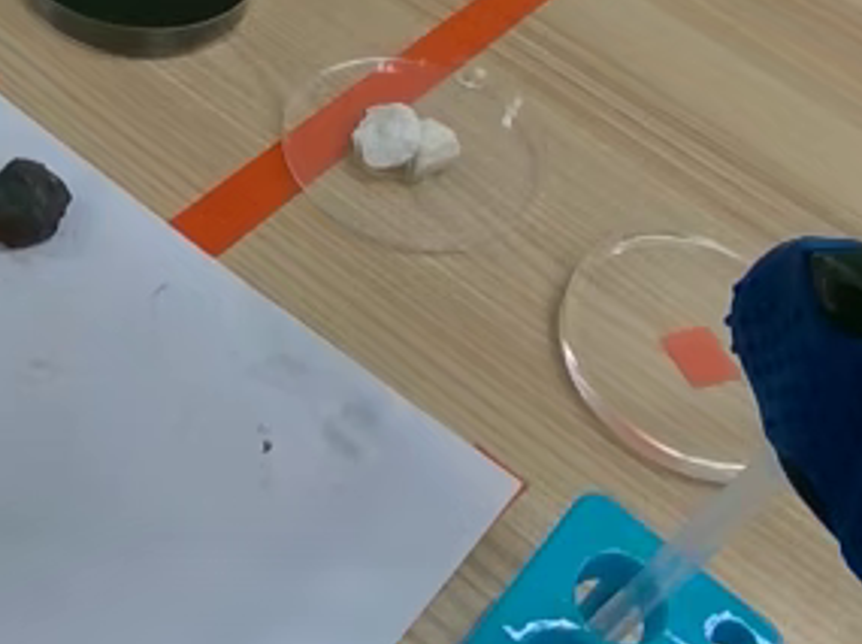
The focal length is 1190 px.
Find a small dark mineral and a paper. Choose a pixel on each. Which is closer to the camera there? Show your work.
Small dark mineral: pixel (22, 207), depth ≈ 33.6 cm
Paper: pixel (74, 539), depth ≈ 29.2 cm
Compare the depths: 29.2 < 33.6
Answer: paper
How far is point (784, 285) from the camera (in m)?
0.107
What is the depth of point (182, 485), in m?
0.307
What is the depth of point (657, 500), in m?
0.334
